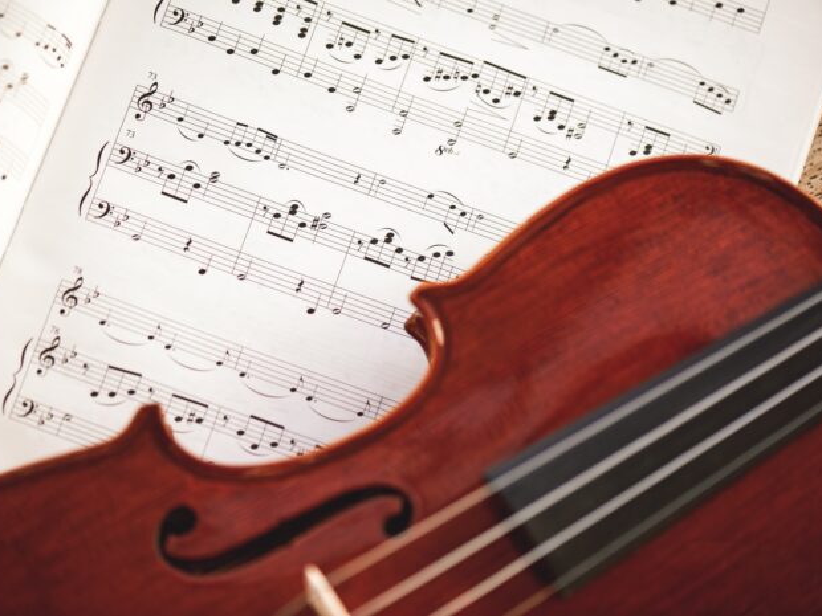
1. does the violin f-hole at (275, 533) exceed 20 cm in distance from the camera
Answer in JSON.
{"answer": true}
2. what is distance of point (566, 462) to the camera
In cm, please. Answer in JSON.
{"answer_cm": 28.8}
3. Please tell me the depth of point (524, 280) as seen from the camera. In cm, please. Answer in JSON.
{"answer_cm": 30.2}
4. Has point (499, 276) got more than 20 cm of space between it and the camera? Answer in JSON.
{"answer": true}
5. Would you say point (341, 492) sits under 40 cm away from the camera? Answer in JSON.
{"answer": true}
